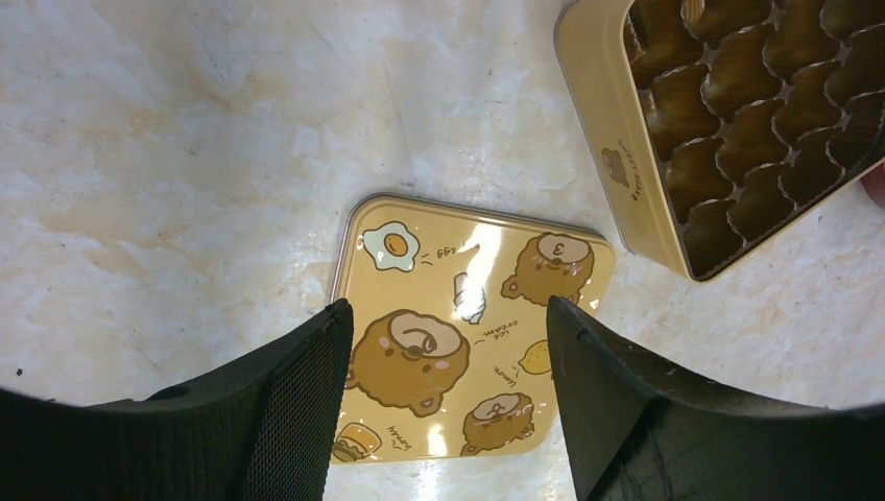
The square gold tin at (453, 271) sits 12.7cm from the gripper's fingertips.
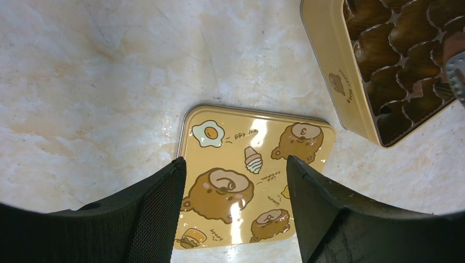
The lid at (238, 144) sits 10.5cm from the gripper's fingertips.
